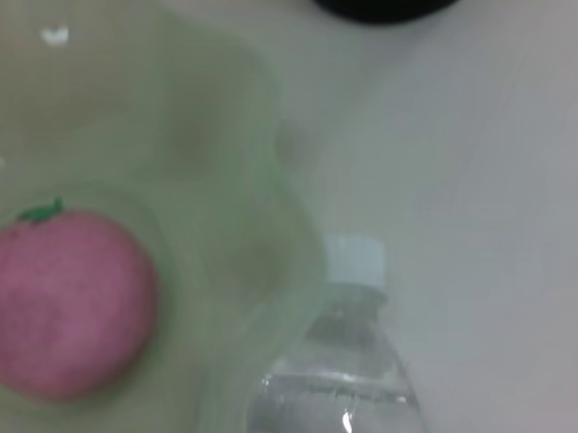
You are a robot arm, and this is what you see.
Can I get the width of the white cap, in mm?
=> approximately 20 millimeters
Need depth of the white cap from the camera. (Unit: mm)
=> approximately 285 millimeters
